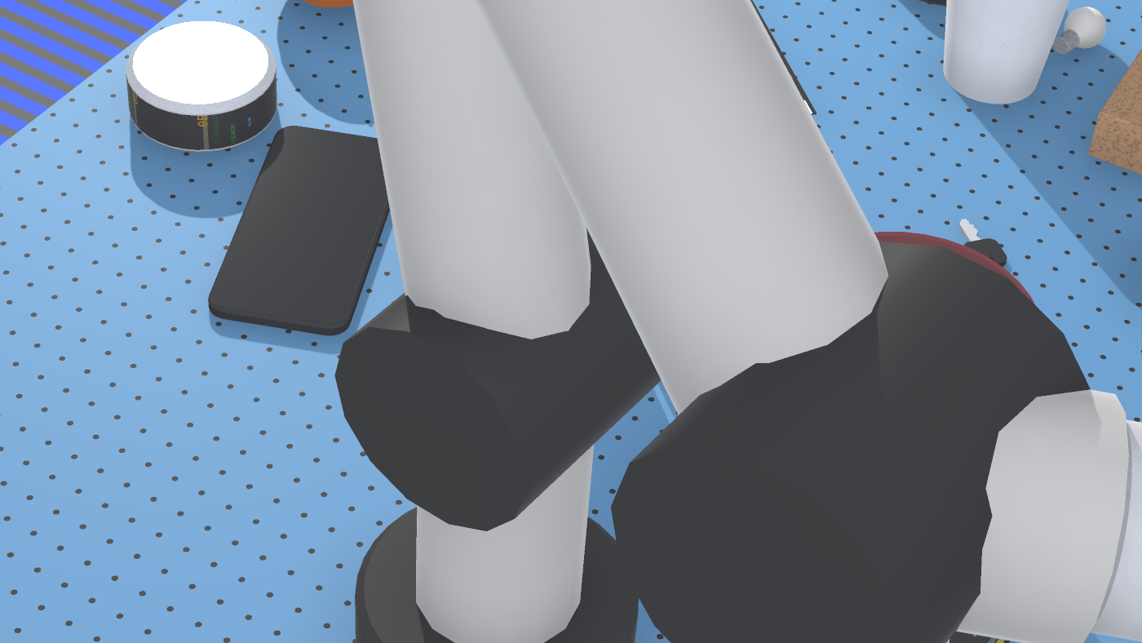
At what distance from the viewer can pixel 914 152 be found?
4.774ft

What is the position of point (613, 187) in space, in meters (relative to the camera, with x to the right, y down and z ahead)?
(0.013, -0.040, 0.743)

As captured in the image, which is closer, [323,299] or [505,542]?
[505,542]

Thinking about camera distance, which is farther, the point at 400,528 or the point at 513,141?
the point at 400,528

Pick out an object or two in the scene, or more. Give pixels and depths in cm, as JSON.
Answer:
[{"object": "bulb", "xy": [1081, 30], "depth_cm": 151.9}]

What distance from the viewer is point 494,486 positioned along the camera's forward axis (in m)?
1.011

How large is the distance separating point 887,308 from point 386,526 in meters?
0.548

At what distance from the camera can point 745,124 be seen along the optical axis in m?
0.735

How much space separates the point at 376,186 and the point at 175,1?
1535 mm

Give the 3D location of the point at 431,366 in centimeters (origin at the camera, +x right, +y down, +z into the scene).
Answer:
(-5.5, 1.8, 99.2)

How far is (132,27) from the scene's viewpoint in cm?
282.2

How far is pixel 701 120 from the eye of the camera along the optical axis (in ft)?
2.405

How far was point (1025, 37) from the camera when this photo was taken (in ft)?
4.762

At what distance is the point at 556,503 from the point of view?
42.05 inches

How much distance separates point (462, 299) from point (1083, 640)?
0.346 m

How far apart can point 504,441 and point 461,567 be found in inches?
4.74

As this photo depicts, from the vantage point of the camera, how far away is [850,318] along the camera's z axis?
0.714 meters

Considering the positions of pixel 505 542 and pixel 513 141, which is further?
pixel 505 542
